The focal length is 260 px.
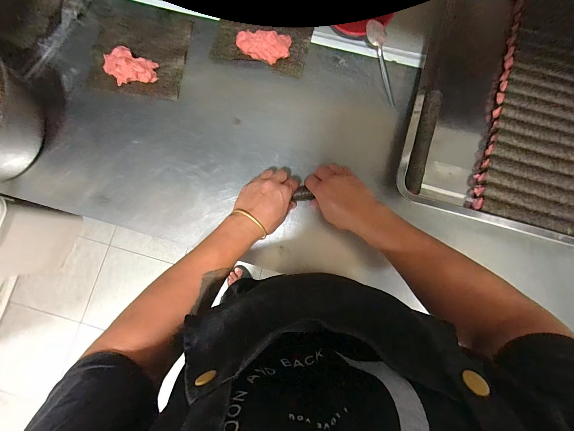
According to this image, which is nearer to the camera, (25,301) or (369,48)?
(369,48)

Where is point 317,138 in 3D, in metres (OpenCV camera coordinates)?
(0.061, -0.157, 0.527)

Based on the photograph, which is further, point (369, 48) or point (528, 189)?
point (369, 48)

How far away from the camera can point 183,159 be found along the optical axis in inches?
21.03

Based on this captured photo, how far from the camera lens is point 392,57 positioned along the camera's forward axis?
0.54 metres

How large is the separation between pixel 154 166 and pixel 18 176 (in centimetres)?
27.1

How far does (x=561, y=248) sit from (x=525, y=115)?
25.5 centimetres

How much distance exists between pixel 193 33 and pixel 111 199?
0.39 meters

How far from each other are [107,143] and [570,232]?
0.90m

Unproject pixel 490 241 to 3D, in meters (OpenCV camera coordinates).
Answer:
(0.387, 0.050, 0.494)

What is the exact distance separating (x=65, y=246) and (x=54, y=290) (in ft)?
0.80

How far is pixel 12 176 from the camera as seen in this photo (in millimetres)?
518

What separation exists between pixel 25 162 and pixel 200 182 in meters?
0.34

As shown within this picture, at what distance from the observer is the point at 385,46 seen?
0.55m

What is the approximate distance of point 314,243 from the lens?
1.686ft

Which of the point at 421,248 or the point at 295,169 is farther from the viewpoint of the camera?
the point at 295,169

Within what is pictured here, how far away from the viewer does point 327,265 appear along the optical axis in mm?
512

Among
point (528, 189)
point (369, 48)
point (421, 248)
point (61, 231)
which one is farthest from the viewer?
point (61, 231)

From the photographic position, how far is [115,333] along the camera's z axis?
283mm

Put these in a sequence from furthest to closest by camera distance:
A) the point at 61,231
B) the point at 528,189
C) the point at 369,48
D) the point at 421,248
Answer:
the point at 61,231, the point at 369,48, the point at 528,189, the point at 421,248

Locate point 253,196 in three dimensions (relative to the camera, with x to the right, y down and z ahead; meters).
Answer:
(-0.054, -0.031, 0.414)

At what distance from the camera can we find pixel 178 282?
0.33m

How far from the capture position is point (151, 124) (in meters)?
0.55
